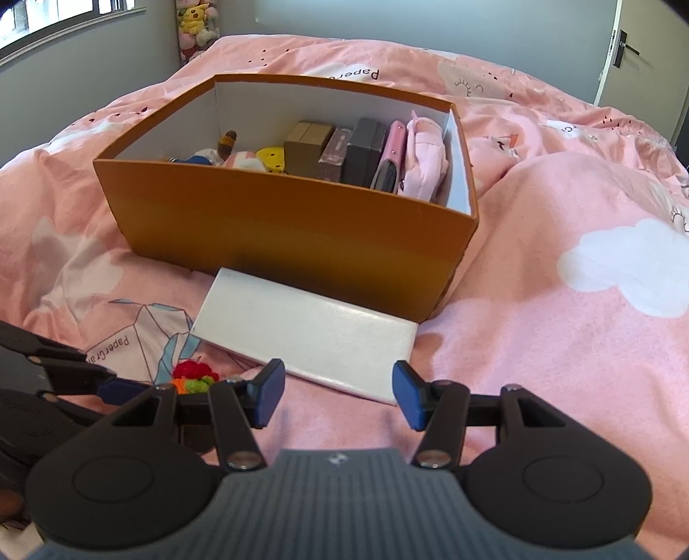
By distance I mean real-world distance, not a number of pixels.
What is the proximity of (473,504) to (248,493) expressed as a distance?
0.133ft

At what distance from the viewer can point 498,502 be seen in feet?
0.148

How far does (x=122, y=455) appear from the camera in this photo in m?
0.052

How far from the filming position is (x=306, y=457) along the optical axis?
0.199 feet

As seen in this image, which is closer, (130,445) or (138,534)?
(138,534)

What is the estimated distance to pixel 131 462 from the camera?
5.1cm

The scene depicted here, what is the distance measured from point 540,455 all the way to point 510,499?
0.055 feet

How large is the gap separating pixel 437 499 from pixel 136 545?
5.2 centimetres

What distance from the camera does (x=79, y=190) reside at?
0.786 ft

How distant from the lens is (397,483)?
0.053 m

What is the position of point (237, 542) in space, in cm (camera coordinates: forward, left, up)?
(3.8, 1.6, -3.6)

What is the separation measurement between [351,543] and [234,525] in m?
0.019

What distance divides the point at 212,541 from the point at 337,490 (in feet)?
0.079

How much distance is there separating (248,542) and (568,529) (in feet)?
0.176

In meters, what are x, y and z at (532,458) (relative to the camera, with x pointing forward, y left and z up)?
(0.055, -0.041, -0.032)

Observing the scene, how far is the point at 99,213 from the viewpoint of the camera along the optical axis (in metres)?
0.252

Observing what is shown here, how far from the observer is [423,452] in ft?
0.206

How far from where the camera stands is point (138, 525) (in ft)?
0.119

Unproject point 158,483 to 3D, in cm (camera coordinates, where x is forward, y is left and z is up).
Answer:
(4.7, 3.5, -3.3)
